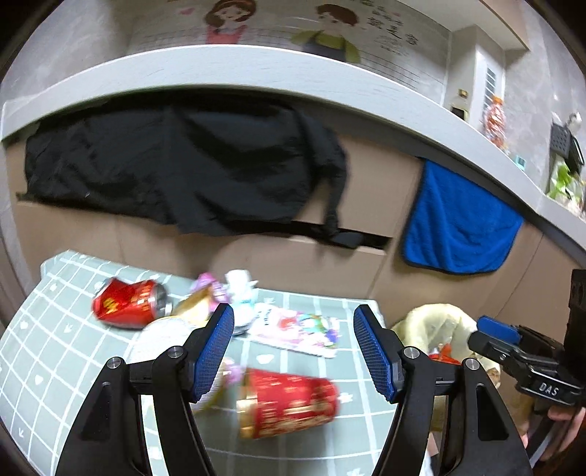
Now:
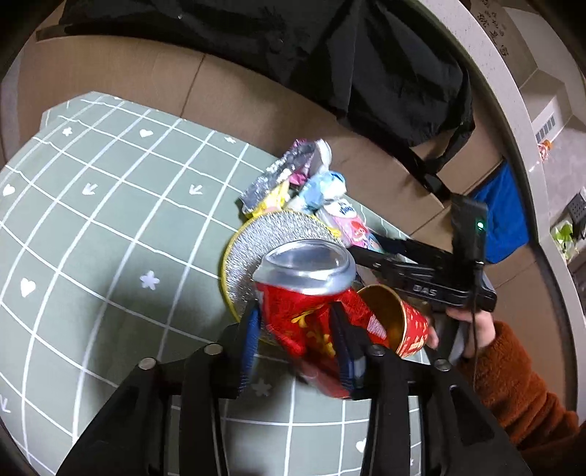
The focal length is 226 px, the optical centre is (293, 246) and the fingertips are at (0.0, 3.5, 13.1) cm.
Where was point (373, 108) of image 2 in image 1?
[230, 209]
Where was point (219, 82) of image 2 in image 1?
[132, 233]
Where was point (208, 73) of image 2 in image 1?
[124, 228]
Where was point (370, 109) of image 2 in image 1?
[228, 212]
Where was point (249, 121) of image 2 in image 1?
[163, 256]
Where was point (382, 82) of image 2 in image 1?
[227, 180]
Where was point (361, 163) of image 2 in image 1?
[262, 256]
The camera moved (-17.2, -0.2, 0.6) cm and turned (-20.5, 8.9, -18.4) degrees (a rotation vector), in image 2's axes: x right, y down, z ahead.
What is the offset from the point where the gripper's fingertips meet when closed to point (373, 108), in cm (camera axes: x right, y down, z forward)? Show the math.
Same point in image 1: (230, 209)
Lens distortion: too large to triangulate
Depth ~ 21.4 cm
Right of the camera ~ 9.3 cm
Down from the camera ~ -16.0 cm
From the fingertips = (right, down, depth) - fingertips = (9.3, -16.0, 21.4) - (0.0, 3.5, 13.1) = (9.3, -19.5, 8.3) cm
Between the fingers? no
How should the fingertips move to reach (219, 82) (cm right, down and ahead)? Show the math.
Same point in image 1: (132, 233)
Lens distortion: too large to triangulate
Depth ~ 20.5 cm
Right of the camera ~ -8.8 cm
Down from the camera ~ -19.6 cm
From the fingertips = (right, down, depth) - fingertips = (-8.8, -19.6, 20.5) - (0.0, 3.5, 13.1) = (-8.8, -23.1, 7.4) cm
Between the fingers? no
